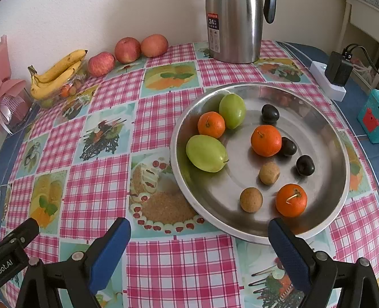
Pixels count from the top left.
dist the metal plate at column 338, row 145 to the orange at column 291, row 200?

The distance separating the metal plate at column 338, row 145 and the orange at column 291, row 200 is roughly 0.120 m.

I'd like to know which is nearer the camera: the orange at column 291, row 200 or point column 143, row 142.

Of the orange at column 291, row 200 and point column 143, row 142, the lower depth value goes to the orange at column 291, row 200.

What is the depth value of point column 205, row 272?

From the lens, point column 205, row 272 is about 0.148 m away.

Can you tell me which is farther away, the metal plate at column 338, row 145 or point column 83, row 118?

Comparing the metal plate at column 338, row 145 with point column 83, row 118, the object at greater depth is point column 83, row 118.

